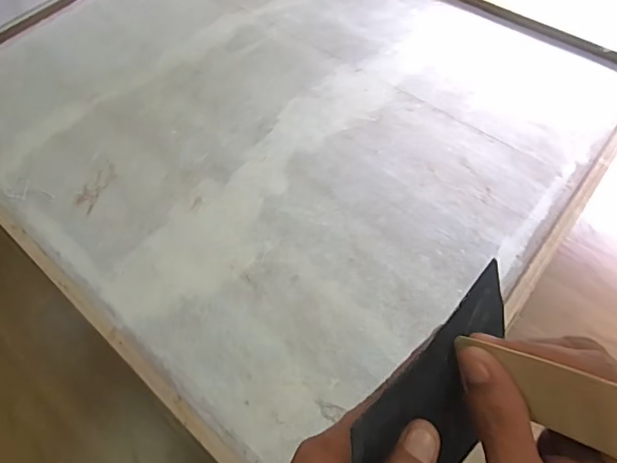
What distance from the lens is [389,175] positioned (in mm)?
1399

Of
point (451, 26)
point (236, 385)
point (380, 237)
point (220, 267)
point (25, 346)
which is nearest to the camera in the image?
point (236, 385)

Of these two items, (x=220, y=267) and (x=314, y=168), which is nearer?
(x=220, y=267)

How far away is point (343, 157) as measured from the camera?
1446 millimetres

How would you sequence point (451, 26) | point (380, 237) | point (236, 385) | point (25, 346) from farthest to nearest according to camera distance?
point (451, 26), point (25, 346), point (380, 237), point (236, 385)

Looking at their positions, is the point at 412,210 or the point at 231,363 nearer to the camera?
the point at 231,363

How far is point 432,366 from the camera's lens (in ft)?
0.732

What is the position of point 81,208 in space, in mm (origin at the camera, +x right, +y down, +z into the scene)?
(-703, -71, 1290)

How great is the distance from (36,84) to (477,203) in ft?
5.185

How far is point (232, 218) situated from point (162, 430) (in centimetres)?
76.1

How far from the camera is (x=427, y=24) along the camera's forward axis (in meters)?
1.802

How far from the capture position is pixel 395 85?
166.4cm

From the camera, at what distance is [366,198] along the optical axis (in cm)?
134.9

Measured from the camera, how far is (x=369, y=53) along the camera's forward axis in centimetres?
172.9

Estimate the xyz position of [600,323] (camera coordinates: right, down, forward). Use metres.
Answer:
(0.975, 0.308, 1.682)

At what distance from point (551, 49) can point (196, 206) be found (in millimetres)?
1481

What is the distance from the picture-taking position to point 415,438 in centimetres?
21.6

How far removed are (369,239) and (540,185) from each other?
1.829 ft

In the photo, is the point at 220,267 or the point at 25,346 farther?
the point at 25,346

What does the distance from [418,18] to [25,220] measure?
5.376ft

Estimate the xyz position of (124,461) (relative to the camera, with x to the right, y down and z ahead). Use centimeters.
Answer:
(-58.8, 73.2, 138.8)

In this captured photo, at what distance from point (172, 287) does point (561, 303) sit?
4.418ft

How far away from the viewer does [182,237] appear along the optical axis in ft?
4.152
